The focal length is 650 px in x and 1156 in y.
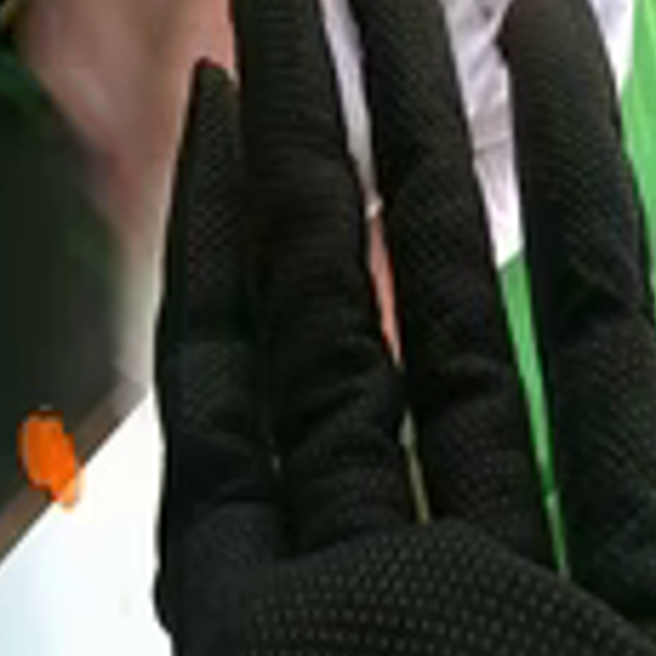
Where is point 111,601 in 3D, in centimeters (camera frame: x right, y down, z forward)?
(-7.0, 5.1, 23.2)

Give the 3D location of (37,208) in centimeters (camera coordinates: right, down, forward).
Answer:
(-9.8, -2.4, 23.8)

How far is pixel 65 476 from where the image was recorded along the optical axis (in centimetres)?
22.5

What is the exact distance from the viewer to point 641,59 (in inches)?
55.04

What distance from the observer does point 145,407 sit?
268mm

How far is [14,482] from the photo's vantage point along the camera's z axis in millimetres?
208

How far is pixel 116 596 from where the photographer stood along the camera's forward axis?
234 millimetres

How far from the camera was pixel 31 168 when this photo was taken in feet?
0.787

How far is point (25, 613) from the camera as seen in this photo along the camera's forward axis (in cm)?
20.2

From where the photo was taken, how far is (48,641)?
0.207 meters

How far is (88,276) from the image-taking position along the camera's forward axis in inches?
10.02

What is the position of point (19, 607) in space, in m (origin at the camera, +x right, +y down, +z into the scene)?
(-0.085, 0.044, 0.202)
